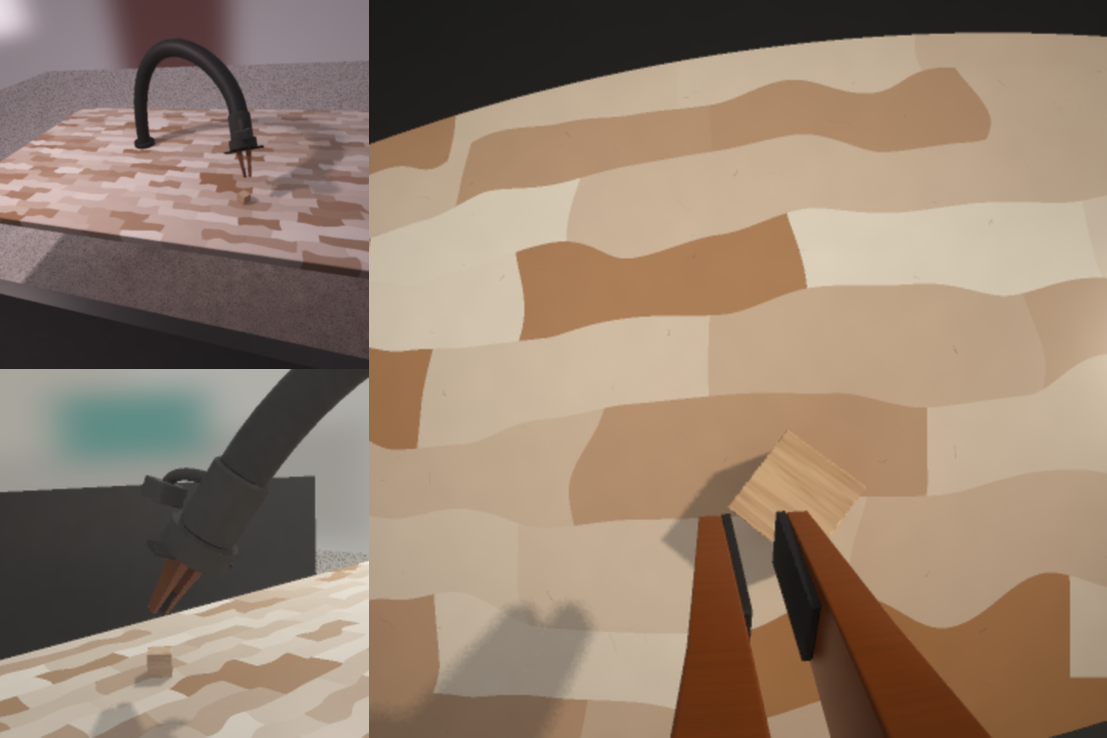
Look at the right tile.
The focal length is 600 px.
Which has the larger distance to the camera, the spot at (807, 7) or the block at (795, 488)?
The spot at (807, 7)
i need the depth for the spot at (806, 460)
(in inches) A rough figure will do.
7 inches
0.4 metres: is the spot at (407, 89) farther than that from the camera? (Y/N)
Y
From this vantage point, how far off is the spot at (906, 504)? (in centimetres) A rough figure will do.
19 centimetres
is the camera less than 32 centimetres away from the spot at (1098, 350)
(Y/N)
Y
